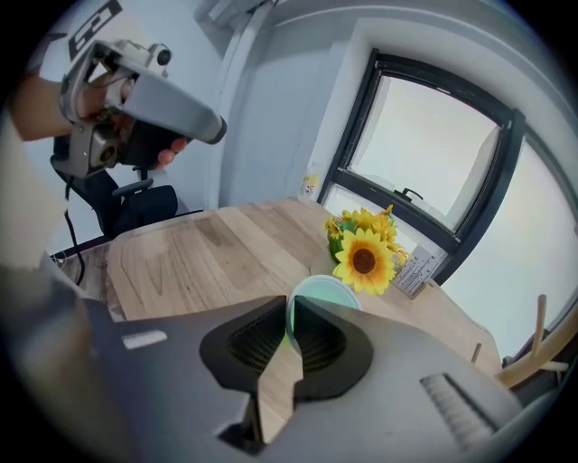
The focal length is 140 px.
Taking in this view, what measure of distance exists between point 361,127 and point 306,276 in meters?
0.894

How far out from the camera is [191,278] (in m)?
0.206

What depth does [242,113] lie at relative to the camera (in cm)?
83.2

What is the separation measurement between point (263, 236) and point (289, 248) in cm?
7.8

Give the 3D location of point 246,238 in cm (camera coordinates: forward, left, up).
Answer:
(33.7, 11.3, -2.2)

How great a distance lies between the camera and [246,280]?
0.243 m

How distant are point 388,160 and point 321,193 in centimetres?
48.1

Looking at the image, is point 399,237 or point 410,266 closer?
point 410,266

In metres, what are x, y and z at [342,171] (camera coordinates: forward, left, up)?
(0.794, -0.332, 0.370)

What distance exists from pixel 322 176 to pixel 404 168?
499 millimetres

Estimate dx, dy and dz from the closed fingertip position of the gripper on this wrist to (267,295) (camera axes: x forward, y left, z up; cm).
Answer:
(12.5, 3.4, -6.6)

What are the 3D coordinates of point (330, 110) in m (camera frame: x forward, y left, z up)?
(0.506, -0.191, 0.559)

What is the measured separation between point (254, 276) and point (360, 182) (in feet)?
2.624

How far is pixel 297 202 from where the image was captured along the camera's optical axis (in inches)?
25.03

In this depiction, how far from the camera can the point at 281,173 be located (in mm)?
744

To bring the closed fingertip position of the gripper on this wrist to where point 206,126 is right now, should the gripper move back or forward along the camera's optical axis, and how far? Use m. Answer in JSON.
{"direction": "back", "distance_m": 0.030}

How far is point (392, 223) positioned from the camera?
9.40 inches

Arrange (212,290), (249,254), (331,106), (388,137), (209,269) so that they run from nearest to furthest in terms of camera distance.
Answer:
1. (212,290)
2. (209,269)
3. (249,254)
4. (331,106)
5. (388,137)

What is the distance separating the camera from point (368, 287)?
0.528 feet

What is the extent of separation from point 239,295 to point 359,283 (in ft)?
0.631

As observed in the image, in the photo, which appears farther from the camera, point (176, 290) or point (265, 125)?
point (265, 125)

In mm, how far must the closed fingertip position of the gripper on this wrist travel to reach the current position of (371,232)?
151

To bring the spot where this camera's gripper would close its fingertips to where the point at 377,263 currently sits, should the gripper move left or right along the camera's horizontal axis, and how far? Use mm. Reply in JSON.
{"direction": "right", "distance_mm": 133}

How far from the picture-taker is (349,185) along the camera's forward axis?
80.4cm

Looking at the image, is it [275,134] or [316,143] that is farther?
[275,134]

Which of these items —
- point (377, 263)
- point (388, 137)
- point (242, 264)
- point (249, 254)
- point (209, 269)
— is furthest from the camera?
point (388, 137)

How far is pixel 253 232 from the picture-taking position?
363mm
